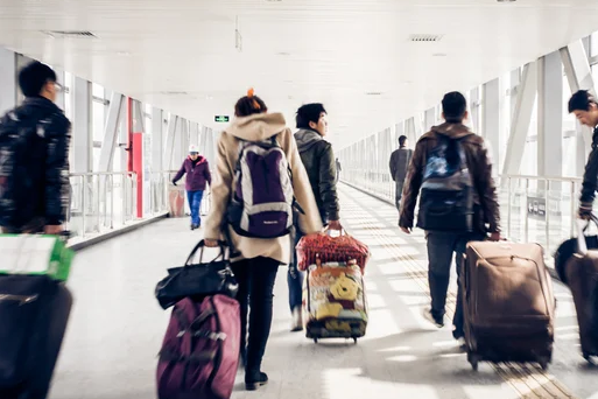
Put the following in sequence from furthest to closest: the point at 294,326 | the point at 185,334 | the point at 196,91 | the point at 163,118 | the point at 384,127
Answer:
the point at 384,127
the point at 163,118
the point at 196,91
the point at 294,326
the point at 185,334

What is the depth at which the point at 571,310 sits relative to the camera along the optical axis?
523cm

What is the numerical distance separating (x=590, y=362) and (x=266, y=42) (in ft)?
21.7

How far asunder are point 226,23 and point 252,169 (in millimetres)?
5254

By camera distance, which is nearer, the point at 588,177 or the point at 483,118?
the point at 588,177

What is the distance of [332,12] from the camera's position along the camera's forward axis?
7414mm

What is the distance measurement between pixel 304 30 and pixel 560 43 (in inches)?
138

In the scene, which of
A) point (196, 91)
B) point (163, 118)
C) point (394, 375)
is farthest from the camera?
point (163, 118)

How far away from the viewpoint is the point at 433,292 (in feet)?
14.5

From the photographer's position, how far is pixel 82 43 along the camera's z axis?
924 cm

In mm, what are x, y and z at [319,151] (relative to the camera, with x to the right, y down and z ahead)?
(132, -306, 4198)

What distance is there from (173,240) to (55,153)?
7.30 metres

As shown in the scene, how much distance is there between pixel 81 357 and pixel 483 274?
2.35 m

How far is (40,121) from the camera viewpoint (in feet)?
10.3

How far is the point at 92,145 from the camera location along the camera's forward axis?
14.6 m

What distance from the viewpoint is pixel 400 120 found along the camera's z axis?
24.7 meters

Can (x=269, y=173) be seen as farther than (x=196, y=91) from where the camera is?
No

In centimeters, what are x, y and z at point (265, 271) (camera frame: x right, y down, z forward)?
(-17, 35, 327)

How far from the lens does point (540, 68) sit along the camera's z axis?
34.4ft

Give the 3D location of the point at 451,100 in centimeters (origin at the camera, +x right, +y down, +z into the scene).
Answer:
(94, -61, 410)

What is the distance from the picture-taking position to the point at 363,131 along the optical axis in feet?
105

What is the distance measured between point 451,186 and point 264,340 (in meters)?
1.48
